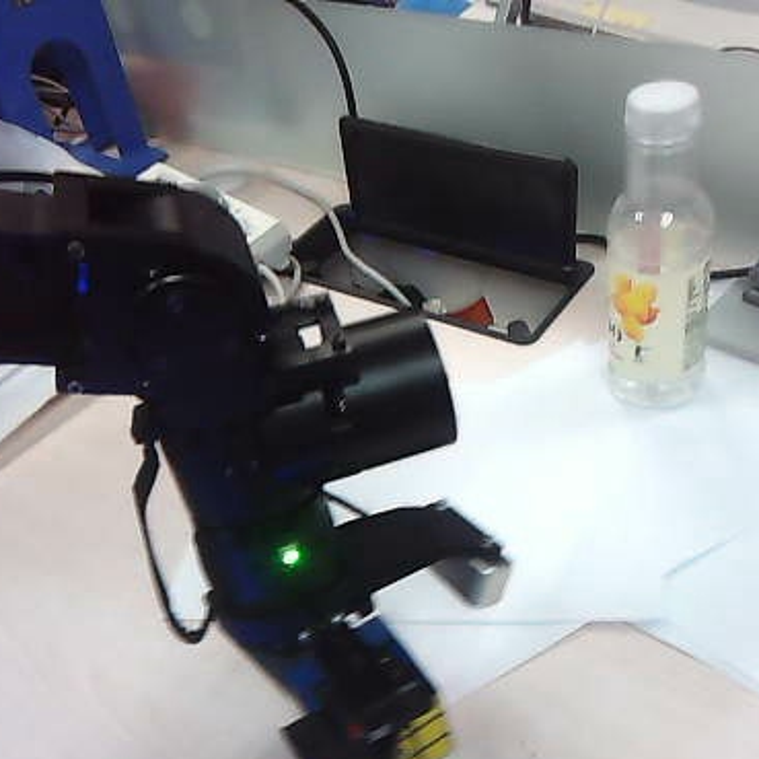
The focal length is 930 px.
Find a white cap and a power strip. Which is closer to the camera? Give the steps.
White cap: at (661, 114), depth ≈ 51.9 cm
Power strip: at (268, 237), depth ≈ 78.1 cm
Compare the depths: 51.9 < 78.1
Closer to the camera: white cap
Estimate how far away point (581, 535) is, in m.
0.582
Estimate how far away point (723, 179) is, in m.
0.702
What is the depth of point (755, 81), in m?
0.639
